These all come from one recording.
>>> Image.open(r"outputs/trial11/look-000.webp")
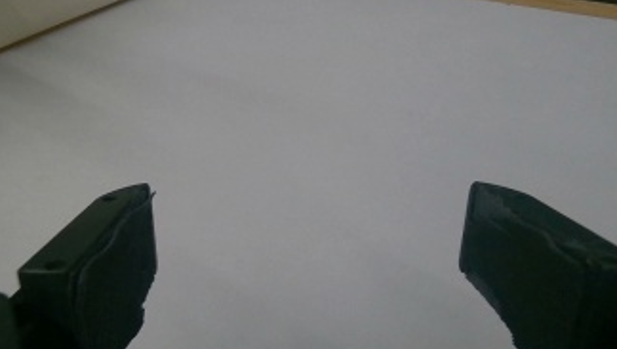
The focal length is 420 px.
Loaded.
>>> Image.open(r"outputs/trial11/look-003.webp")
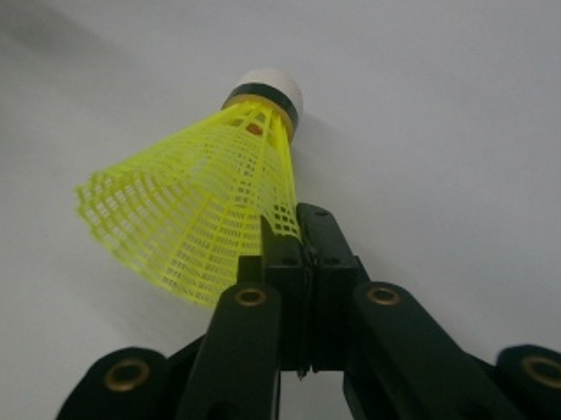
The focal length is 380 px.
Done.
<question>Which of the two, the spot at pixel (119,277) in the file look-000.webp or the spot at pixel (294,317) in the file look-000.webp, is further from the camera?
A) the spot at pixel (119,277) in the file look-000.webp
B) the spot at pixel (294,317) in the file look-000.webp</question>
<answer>B</answer>
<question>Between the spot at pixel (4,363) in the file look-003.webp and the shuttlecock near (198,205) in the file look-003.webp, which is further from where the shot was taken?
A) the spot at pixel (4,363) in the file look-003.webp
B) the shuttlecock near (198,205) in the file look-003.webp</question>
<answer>A</answer>
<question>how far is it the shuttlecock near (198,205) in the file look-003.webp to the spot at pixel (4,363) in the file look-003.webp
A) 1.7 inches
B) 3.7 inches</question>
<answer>B</answer>
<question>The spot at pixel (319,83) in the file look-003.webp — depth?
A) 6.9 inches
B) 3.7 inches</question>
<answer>A</answer>
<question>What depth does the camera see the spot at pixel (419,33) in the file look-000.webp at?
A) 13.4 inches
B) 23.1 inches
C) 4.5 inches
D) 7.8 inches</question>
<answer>A</answer>
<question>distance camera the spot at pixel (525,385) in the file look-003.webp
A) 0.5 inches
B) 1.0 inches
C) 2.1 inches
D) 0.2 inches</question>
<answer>C</answer>
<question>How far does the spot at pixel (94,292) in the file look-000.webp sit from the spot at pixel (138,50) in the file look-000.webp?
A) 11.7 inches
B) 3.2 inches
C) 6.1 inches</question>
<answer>A</answer>
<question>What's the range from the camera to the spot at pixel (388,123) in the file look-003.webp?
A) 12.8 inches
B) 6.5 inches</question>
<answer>B</answer>
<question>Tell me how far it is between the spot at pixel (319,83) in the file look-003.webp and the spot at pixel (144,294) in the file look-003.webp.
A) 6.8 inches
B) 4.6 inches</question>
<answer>B</answer>
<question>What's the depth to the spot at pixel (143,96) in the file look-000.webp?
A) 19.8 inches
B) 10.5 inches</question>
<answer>B</answer>
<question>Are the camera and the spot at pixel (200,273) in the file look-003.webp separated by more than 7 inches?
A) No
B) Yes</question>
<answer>A</answer>
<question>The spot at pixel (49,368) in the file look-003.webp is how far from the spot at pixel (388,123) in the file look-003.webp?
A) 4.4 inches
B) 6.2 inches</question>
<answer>B</answer>
